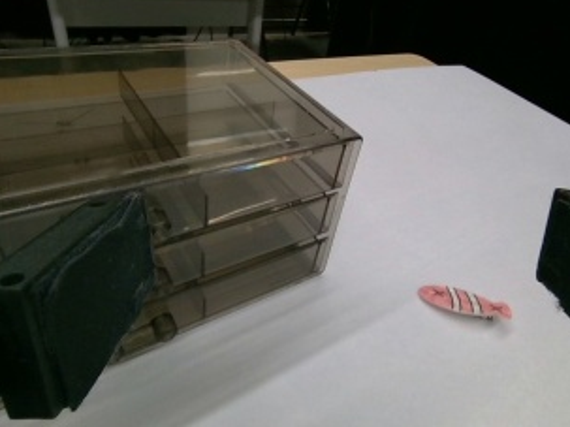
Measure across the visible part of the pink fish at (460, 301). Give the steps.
True size ≈ 5.8 cm
Endpoints: (418, 292), (510, 312)
Size in pixels = √((510 − 418)² + (312 − 292)²) = 94 px
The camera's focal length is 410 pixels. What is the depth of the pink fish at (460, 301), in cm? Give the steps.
Distance = focal length × true size / size in pixels = 410 × 5.8 / 94 = 25.3 cm
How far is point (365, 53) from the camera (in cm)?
145.4
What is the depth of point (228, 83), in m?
0.283
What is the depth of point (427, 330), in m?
0.248
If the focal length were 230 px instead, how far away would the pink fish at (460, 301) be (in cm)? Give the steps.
Distance = focal length × true size / size in pixels = 230 × 5.8 / 94 = 14.2 cm
